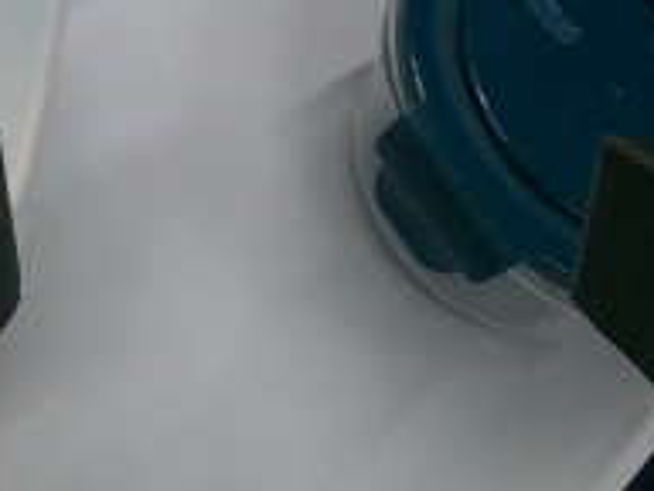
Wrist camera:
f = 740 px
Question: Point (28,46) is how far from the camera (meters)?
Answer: Approximately 0.164 meters

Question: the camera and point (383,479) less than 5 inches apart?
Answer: Nope

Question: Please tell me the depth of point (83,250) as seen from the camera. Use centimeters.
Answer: Approximately 21.7 centimeters

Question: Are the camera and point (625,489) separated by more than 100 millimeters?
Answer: Yep

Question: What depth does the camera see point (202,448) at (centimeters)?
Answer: Approximately 21.0 centimeters

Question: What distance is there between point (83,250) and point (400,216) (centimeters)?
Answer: Approximately 9.5 centimeters

